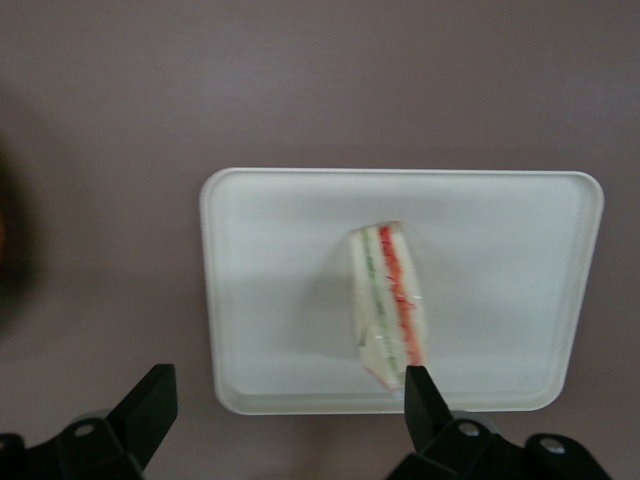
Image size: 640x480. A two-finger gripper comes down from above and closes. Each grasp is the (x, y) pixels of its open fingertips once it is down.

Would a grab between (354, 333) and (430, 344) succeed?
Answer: Yes

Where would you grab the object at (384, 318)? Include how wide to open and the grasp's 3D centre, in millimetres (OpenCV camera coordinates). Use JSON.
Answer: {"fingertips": [[345, 308], [436, 305]], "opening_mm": 81, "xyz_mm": [61, 56, 348]}

